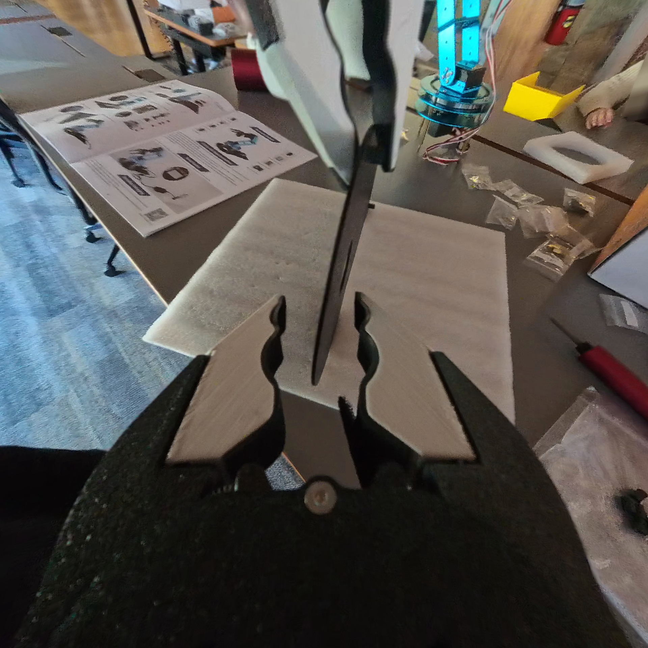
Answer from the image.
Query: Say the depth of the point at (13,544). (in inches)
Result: 5.0 in
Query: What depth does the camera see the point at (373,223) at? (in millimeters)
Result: 339 mm
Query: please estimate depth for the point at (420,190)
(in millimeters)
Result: 391 mm
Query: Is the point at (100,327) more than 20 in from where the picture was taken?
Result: Yes
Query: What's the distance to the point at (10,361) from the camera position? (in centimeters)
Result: 132.9 cm
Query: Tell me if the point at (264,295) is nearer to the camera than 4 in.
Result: No
